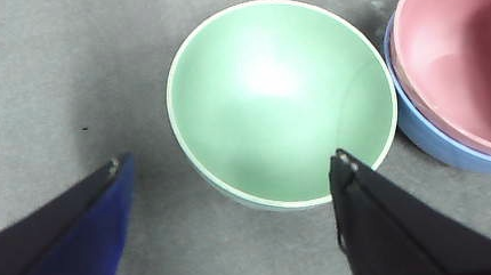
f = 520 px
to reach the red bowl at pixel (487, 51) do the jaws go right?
yes
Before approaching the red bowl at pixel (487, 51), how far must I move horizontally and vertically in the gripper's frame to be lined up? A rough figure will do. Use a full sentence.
It's 21 centimeters to the right and 7 centimeters down in the gripper's frame.
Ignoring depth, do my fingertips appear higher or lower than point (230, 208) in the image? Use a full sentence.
In the image, the fingertips appear higher than point (230, 208).
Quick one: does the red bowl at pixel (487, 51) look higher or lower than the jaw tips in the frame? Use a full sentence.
In the frame, the red bowl at pixel (487, 51) appears higher than the jaw tips.
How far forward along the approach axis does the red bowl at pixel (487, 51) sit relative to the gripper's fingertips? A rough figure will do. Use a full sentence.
The remaining forward travel before the fingers are even with the red bowl at pixel (487, 51) is 29 centimeters.
